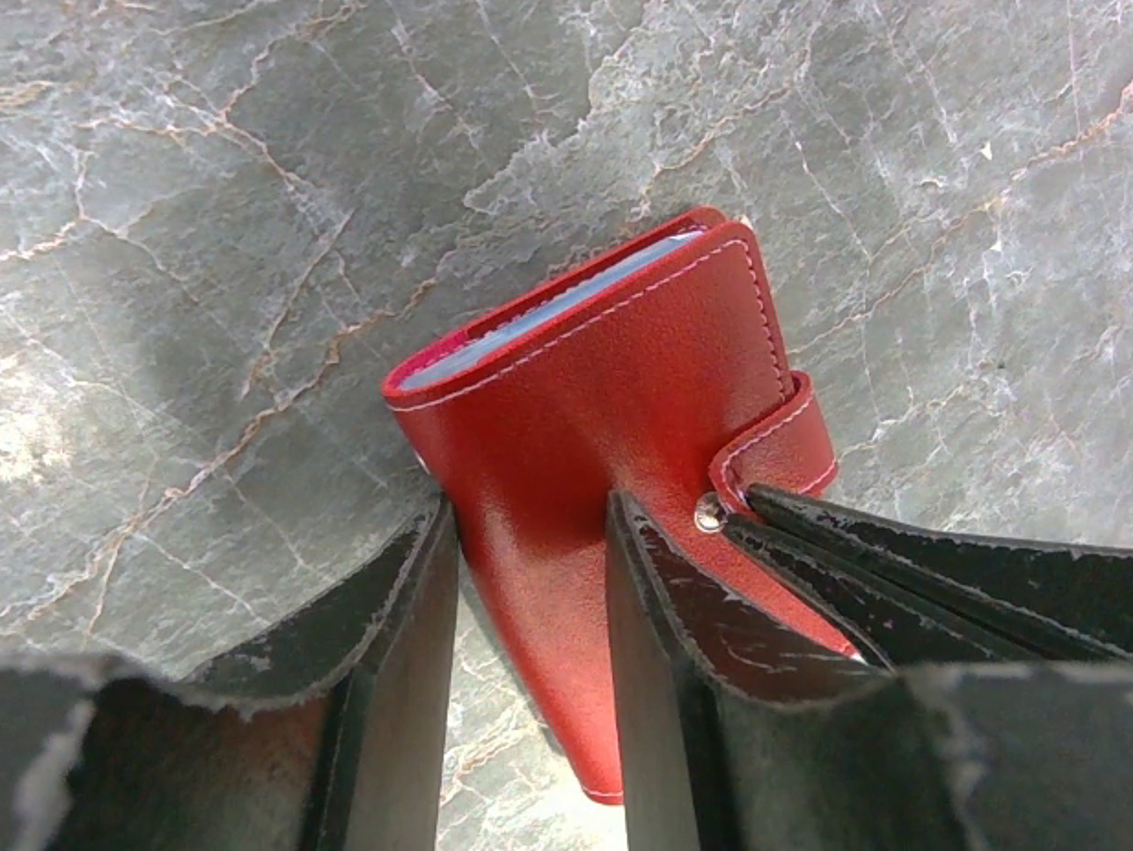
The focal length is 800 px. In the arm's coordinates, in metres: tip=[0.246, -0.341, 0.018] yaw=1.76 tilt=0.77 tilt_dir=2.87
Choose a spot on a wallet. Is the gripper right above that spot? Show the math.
Wallet: at (616, 384)
Spot straight below the gripper: (530, 512)
Gap right in the image ≈ 0.013 m
Gap up in the image ≈ 0.025 m
Image right, in the arm's axes = (cos(yaw), sin(yaw)) = (cos(1.76), sin(1.76)) = (-0.188, 0.982)
Image up, in the arm's axes = (-sin(yaw), cos(yaw)) = (-0.982, -0.188)
Move = gap right × image right + gap up × image up = 0.013 × (-0.188, 0.982) + 0.025 × (-0.982, -0.188) = (-0.027, 0.008) m
New position = tip + move = (0.246, -0.341) + (-0.027, 0.008) = (0.219, -0.333) m
Length of the move = √((-0.027)² + 0.008²) = 0.028 m
Lined up (within 0.02 m)? 0.028 ≥ 0.02, so no
